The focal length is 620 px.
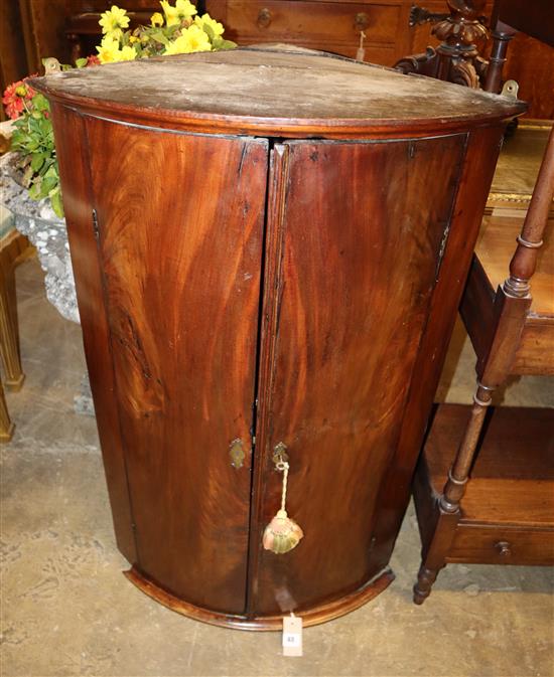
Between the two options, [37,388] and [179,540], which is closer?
[179,540]

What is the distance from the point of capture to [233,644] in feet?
4.92

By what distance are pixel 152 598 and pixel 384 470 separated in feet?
2.32

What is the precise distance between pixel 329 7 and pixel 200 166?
2571 mm

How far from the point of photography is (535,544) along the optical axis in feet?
4.95

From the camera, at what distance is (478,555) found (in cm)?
153

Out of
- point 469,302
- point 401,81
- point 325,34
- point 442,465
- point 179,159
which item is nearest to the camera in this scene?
point 179,159

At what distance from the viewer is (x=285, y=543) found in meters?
1.23

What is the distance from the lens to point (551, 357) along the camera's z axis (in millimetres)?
1143

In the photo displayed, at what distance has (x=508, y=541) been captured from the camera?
150 centimetres

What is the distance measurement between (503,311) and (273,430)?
46 cm

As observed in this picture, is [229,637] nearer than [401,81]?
No

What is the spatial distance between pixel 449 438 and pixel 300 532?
0.65 m

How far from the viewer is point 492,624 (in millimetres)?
1574

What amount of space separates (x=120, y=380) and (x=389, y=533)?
0.78 m

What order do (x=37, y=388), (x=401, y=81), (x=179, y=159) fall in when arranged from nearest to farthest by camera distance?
(x=179, y=159), (x=401, y=81), (x=37, y=388)

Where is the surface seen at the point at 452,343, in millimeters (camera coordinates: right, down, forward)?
(770, 22, 2703)

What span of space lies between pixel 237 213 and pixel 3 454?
147cm

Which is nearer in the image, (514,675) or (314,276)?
(314,276)

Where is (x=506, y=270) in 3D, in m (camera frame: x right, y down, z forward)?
(0.47, -0.14, 1.26)

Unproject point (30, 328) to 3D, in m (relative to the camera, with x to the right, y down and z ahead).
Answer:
(-1.04, -0.04, 2.62)

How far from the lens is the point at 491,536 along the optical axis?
1486 millimetres

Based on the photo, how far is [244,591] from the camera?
1.44 metres
